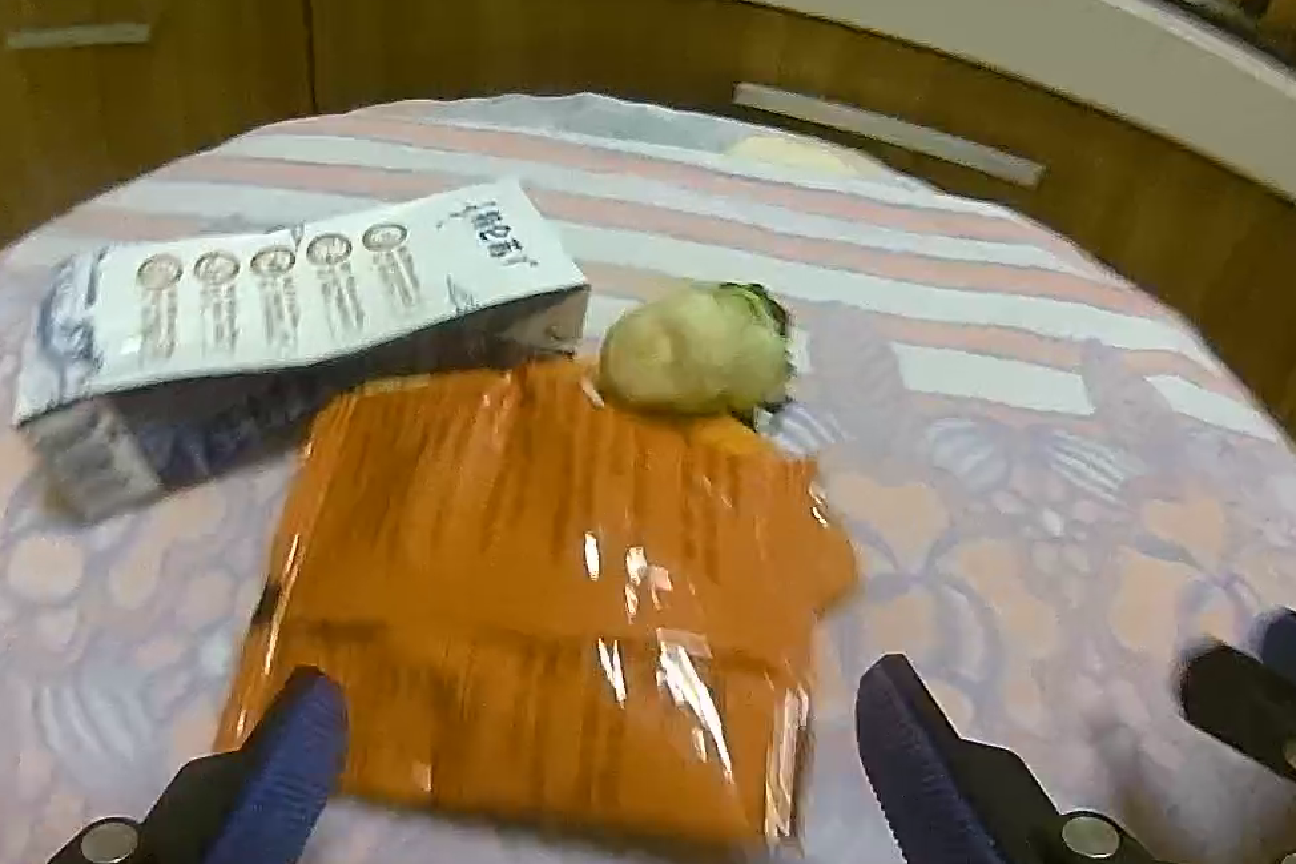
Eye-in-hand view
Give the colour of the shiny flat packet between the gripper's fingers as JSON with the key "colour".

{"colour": "orange"}

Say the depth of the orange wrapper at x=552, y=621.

0.132 m

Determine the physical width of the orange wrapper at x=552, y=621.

0.077 m

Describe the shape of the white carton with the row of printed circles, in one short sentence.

It is a long rectangular box.

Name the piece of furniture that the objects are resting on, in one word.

Table

